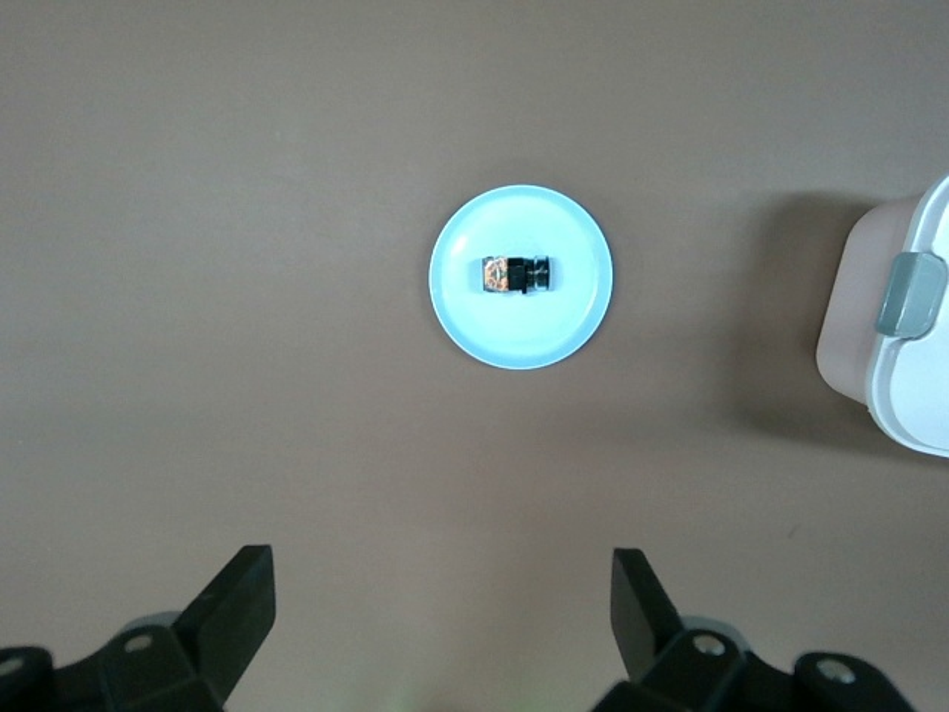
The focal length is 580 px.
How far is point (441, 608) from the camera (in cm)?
66.7
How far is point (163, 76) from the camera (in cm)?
58.8
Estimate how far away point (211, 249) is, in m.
0.614
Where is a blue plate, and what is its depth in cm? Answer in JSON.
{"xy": [512, 330], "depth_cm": 60.8}
